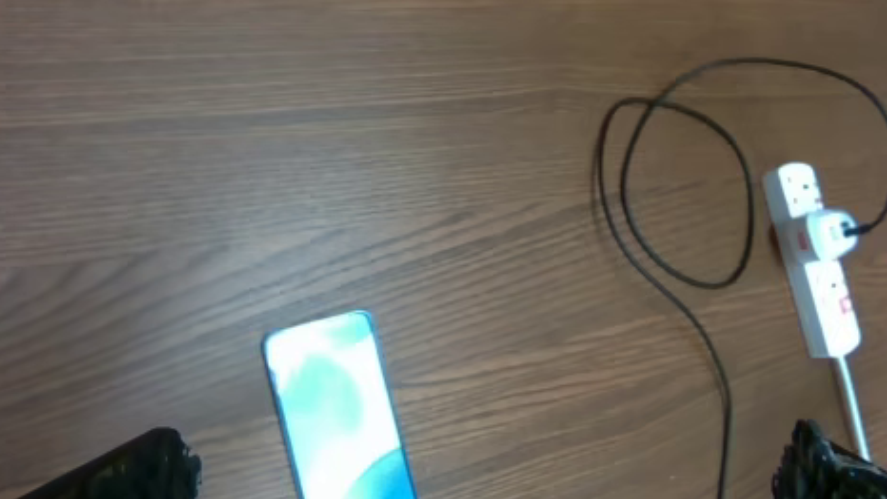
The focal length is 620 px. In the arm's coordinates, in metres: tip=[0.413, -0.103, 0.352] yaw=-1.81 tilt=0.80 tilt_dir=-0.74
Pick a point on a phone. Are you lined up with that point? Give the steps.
Phone: pixel (322, 355)
Where the gripper would land if lowered straight down: (249, 400)
Error right in the image: about 0.044 m
Error up in the image: about 0.031 m
Image right, in the arm's axes = (cos(yaw), sin(yaw)) = (cos(-1.81), sin(-1.81)) = (-0.237, -0.972)
Image up, in the arm's axes = (-sin(yaw), cos(yaw)) = (0.972, -0.237)
Move = error right * image right + error up * image up = 0.044 * (-0.237, -0.972) + 0.031 * (0.972, -0.237) = (0.020, -0.050) m
New position = tip + move = (0.413, -0.103) + (0.020, -0.050) = (0.433, -0.153) m
Length of the move = sqrt(0.020^2 + (-0.050)^2) = 0.054 m
Lined up (within 0.02 m)? 0.054 >= 0.02, so no
